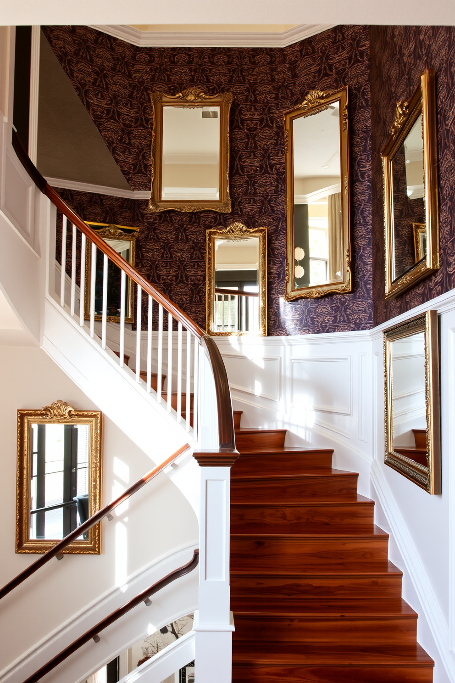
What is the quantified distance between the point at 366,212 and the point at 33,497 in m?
3.76

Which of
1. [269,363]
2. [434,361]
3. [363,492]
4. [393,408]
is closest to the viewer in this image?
[434,361]

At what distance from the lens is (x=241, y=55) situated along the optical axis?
4.71 m

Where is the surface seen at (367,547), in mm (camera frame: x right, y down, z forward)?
(881, 1296, 3025)

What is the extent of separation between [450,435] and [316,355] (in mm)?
2060

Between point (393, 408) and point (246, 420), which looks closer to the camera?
point (393, 408)

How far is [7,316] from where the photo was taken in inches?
114

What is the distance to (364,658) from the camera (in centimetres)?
246

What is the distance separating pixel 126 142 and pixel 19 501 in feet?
11.5

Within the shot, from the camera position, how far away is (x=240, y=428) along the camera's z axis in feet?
14.1

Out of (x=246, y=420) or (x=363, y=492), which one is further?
(x=246, y=420)

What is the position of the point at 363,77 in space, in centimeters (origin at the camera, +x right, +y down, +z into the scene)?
(113, -219, 400)

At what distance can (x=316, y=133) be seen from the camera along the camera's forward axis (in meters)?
4.29

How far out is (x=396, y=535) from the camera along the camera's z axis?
9.48ft

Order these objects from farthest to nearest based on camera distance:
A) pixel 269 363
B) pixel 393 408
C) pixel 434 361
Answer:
pixel 269 363 → pixel 393 408 → pixel 434 361

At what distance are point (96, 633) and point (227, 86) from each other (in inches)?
194

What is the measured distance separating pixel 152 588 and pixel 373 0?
3.44 m

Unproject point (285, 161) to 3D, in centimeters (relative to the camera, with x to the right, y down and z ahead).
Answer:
(54, -170, 453)

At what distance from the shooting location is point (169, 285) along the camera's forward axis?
15.5ft

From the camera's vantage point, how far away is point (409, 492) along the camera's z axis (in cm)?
267

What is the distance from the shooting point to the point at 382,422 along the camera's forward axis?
3.22 meters

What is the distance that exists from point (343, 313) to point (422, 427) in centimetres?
173
